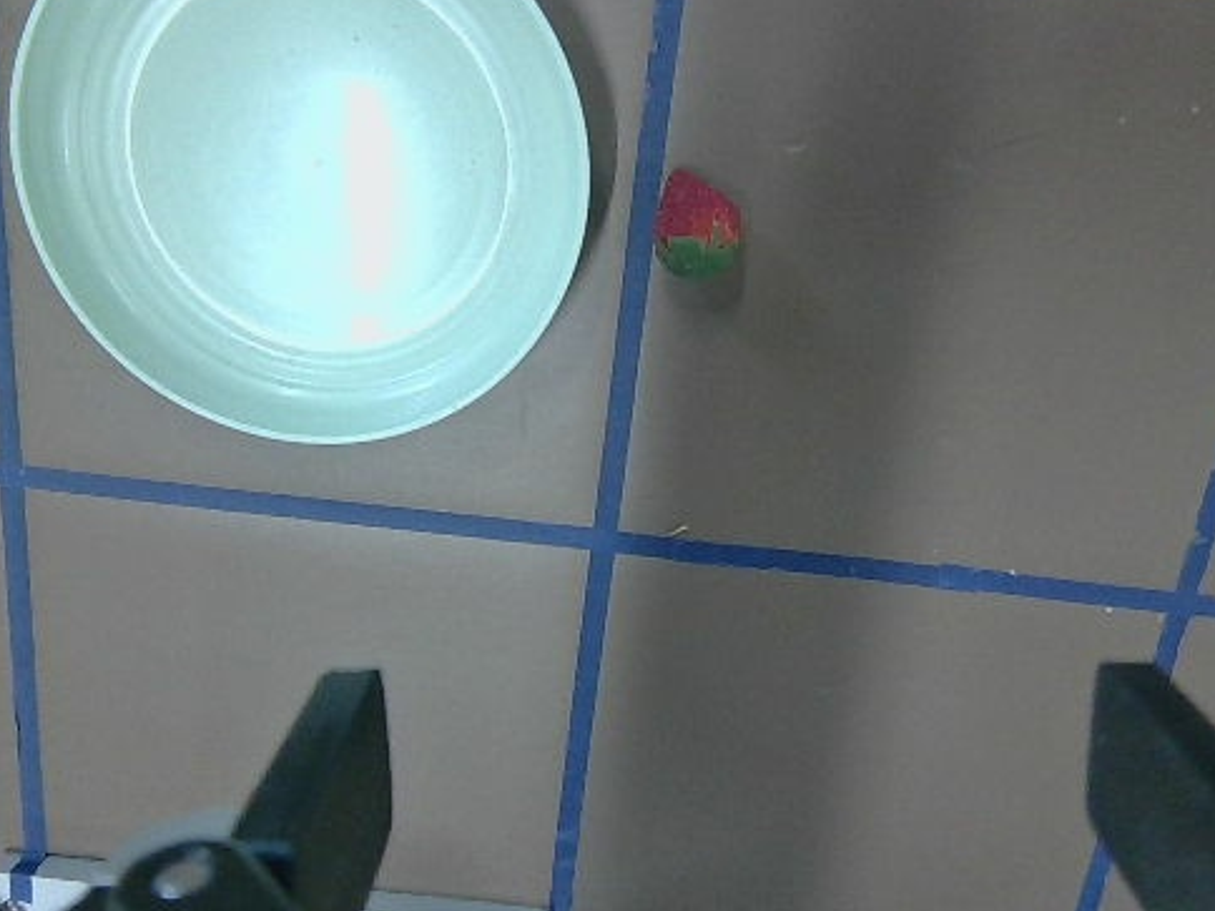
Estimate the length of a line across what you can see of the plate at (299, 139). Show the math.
True size ≈ 19.5 cm
Edges: (11, 149), (586, 149)
Size in the image = 586 - 11 = 575 px
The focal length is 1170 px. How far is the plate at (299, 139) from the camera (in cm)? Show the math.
Depth = focal length · true size / size in the image = 1170 · 19.5 / 575 = 39.7 cm
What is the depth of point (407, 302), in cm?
43.1
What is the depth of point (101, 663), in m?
0.494
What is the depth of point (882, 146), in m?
0.417
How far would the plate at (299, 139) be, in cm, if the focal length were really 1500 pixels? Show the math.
Depth = focal length · true size / size in the image = 1500 · 19.5 / 575 = 50.9 cm
